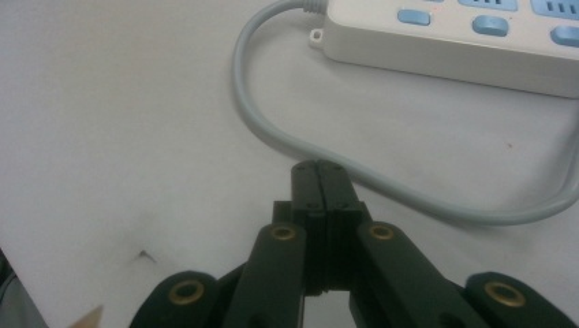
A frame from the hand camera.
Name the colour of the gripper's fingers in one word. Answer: Black
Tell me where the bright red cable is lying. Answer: The cable is grey, not bright red, and it lies on the pale surface in front of the gripper.
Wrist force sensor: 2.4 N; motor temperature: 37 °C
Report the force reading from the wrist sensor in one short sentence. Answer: The wrist force sensor reads 2.4 N.
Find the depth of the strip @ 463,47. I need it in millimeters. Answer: 163 millimetres
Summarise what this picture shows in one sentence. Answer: A gripper with its fingers closed is above a pale surface, with a power strip and its curving cable lying in front of it.
